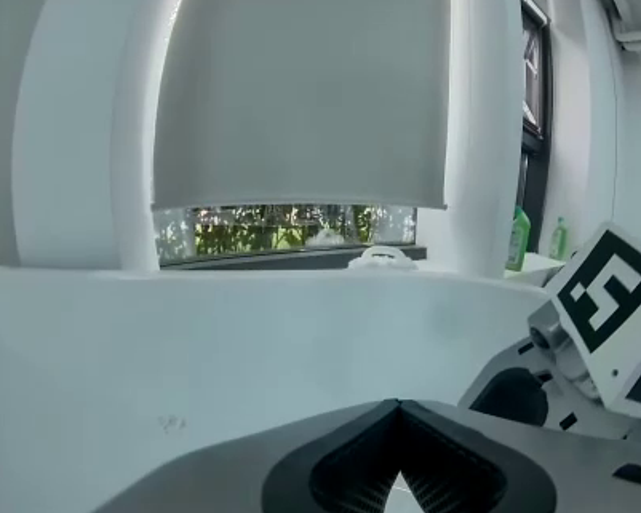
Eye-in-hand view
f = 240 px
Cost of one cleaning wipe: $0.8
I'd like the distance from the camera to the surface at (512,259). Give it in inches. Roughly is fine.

25 inches

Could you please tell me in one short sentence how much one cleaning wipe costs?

One cleaning wipe costs $0.8.

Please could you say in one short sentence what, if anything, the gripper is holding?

The gripper does not appear to be holding anything.

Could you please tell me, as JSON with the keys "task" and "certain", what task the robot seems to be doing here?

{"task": "unclear; the gripper is facing a smooth white surface near a window", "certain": false}

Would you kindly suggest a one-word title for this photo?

Indoors

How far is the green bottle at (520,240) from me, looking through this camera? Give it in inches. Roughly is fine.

24 inches

